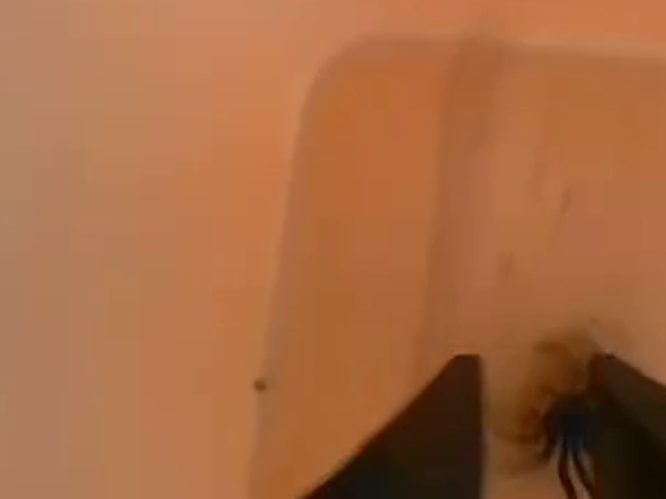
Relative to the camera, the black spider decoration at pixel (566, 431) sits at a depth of 124 millimetres.
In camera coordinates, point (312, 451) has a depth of 139 millimetres.
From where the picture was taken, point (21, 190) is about 162 millimetres away.
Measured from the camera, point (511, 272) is 128 millimetres away.
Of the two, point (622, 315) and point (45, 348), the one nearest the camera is point (622, 315).
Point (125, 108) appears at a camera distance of 155 millimetres.
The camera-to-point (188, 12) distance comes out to 151 millimetres.
